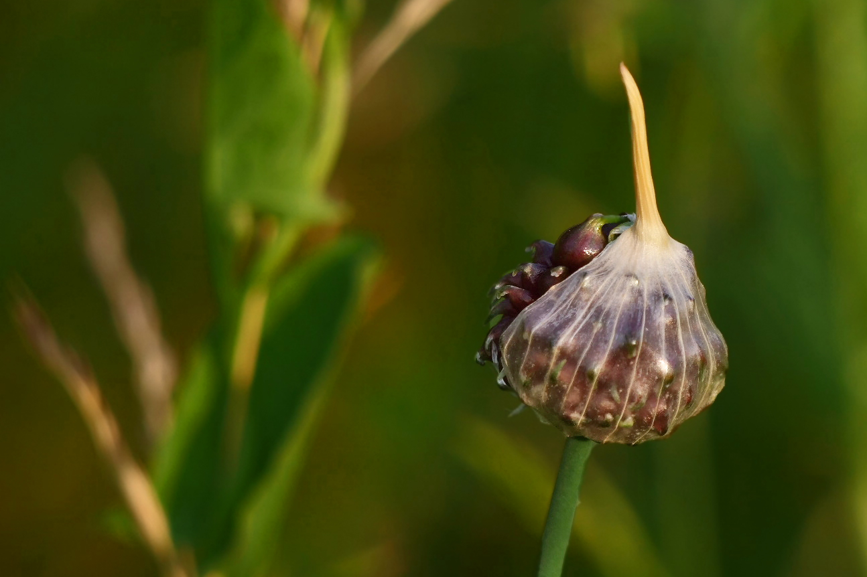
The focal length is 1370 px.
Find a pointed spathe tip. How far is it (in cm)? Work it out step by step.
Pixel: (642, 167)
Endpoints: (622, 62), (653, 241)
Size in the image = √((653 - 622)² + (241 - 62)²) = 182 px
Actual size ≈ 2.0 cm
Depth = focal length · actual size / size in the image = 1370 · 2.0 / 182 = 15.1 cm
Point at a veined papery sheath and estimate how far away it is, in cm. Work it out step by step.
Pixel: (610, 322)
Endpoints: (599, 442), (628, 70)
Size in the image = √((628 - 599)² + (442 - 70)²) = 373 px
Actual size ≈ 4.2 cm
Depth = focal length · actual size / size in the image = 1370 · 4.2 / 373 = 15.4 cm
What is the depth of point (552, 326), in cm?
15.2
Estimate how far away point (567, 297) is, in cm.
15.4
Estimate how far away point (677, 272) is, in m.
0.16
